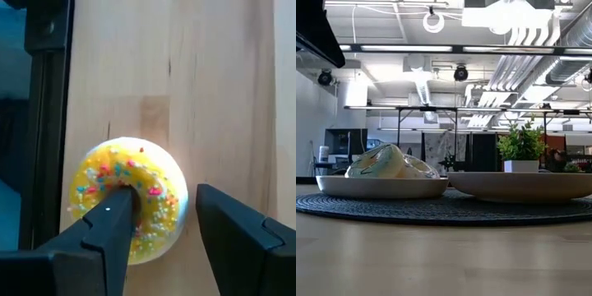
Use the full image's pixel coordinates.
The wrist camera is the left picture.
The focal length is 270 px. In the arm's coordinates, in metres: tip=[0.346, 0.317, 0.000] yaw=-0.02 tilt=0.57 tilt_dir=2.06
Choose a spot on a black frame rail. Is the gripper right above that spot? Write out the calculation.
Black frame rail: at (45, 124)
Spot straight below the gripper: (169, 193)
Gap right in the image: about -0.056 m
Gap up in the image: about 0.031 m
Image right, in the arm's axes = (cos(yaw), sin(yaw)) = (cos(-0.02), sin(-0.02)) = (1.000, -0.020)
Image up, in the arm's axes = (-sin(yaw), cos(yaw)) = (0.020, 1.000)
Move = gap right * image right + gap up * image up = -0.056 * (1.000, -0.020) + 0.031 * (0.020, 1.000) = (-0.055, 0.032) m
New position = tip + move = (0.346, 0.317) + (-0.055, 0.032) = (0.291, 0.349) m
Length of the move = sqrt((-0.055)^2 + 0.032^2) = 0.064 m
Lined up (within 0.02 m)? 0.064 >= 0.02, so no
